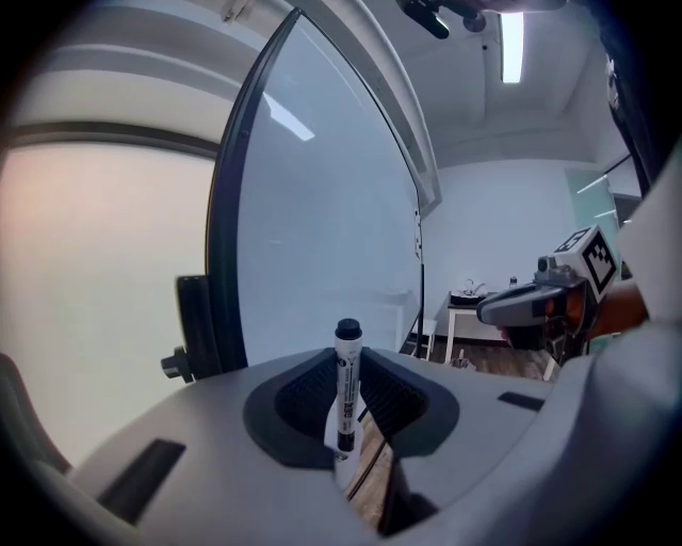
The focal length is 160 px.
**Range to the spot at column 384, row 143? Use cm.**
42.5 cm.

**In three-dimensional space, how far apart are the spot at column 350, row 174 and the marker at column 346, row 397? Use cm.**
29.0 cm.

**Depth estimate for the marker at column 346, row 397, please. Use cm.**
10.7 cm.

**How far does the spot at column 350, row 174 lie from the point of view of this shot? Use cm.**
23.9 cm.

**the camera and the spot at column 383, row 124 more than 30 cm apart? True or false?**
True.

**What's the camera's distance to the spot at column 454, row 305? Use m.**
1.365 m.

